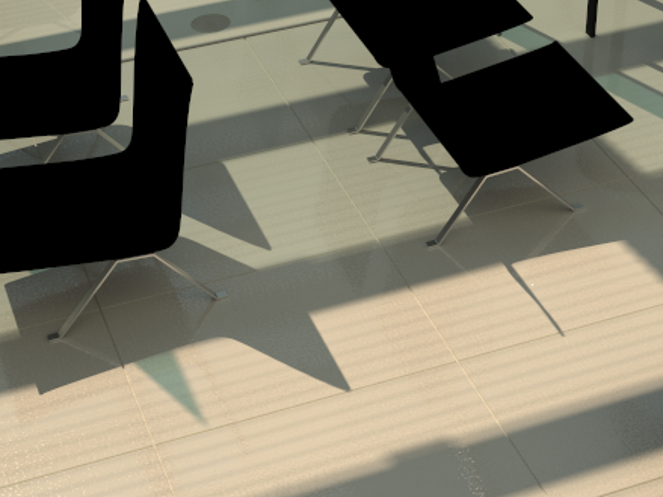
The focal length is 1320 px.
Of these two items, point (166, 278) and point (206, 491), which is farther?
point (166, 278)

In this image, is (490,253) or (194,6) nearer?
(490,253)

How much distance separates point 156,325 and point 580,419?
5.41 ft

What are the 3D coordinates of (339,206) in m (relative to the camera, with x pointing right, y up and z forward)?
(0.03, 0.16, 5.69)

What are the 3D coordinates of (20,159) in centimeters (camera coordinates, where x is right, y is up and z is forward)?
(-135, 36, 612)

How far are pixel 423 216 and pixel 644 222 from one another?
900 mm

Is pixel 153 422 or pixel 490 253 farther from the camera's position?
pixel 490 253

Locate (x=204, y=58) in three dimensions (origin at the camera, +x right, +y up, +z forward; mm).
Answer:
(-596, 873, 6777)

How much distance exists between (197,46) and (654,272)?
2.74 m

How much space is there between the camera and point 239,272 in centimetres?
535

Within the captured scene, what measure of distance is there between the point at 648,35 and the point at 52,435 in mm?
3675

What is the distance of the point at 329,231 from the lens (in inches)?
218

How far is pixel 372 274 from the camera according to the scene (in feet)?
17.3

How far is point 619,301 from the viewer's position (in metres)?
5.05

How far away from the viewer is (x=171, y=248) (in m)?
5.51

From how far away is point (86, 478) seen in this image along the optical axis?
4.45 metres

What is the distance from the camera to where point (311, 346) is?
16.2ft

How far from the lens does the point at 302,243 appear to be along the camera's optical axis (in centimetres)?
548

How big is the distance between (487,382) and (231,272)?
1193 millimetres

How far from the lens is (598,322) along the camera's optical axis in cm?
496

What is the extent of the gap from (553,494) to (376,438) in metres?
0.65

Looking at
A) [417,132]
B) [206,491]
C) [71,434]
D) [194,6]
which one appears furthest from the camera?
[194,6]

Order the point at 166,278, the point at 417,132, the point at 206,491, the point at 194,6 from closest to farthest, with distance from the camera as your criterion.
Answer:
the point at 206,491
the point at 166,278
the point at 417,132
the point at 194,6
